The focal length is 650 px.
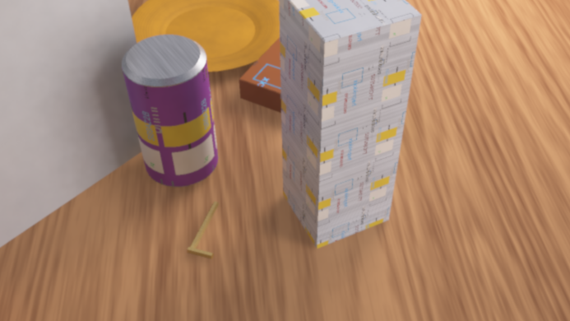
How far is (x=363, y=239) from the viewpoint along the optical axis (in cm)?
53.5

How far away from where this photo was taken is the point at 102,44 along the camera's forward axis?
0.51 meters

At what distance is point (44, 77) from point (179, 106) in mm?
100

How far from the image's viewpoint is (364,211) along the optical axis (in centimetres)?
52.3

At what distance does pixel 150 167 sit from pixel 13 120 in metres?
0.12

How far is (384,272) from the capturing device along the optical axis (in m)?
0.51

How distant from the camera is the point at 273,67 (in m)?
0.66

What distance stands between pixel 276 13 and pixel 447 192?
307 mm

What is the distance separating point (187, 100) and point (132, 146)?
114 mm

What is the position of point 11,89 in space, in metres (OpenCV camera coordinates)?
(-0.195, -0.051, 0.471)

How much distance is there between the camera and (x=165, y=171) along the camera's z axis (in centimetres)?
56.1

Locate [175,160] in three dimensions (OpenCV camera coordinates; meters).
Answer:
(-0.092, 0.000, 0.550)

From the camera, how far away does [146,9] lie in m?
0.76

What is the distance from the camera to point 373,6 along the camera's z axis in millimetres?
408
